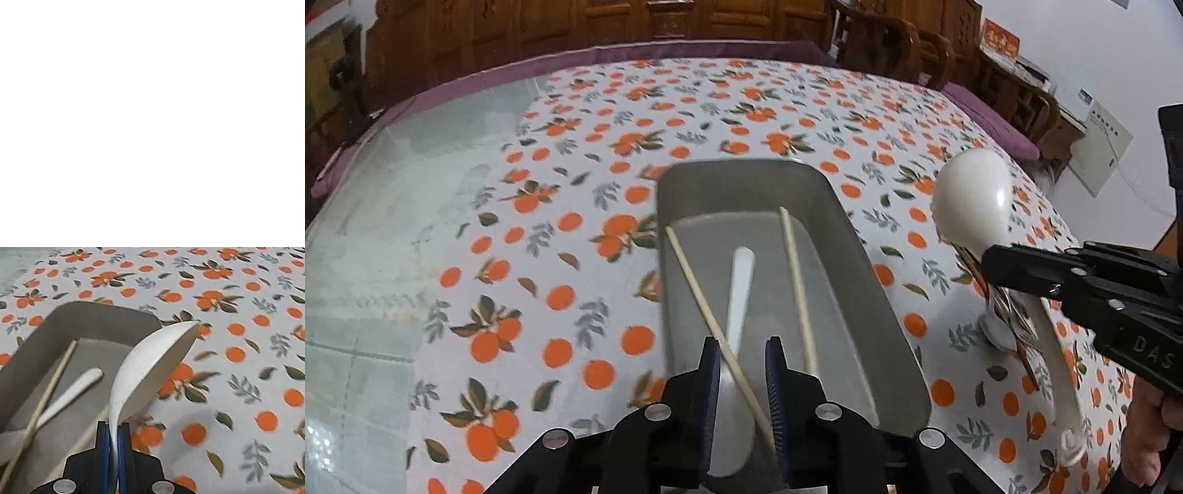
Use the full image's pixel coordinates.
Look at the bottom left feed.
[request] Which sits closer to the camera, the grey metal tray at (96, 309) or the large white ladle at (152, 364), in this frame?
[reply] The large white ladle.
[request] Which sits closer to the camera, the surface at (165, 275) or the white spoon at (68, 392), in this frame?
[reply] The white spoon at (68, 392).
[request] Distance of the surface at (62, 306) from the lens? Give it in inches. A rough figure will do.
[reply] 11 in.
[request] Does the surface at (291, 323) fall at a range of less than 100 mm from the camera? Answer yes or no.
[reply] No.
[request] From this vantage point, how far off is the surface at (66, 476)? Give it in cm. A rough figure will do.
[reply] 9 cm.
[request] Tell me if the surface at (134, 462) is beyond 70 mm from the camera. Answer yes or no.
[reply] Yes.
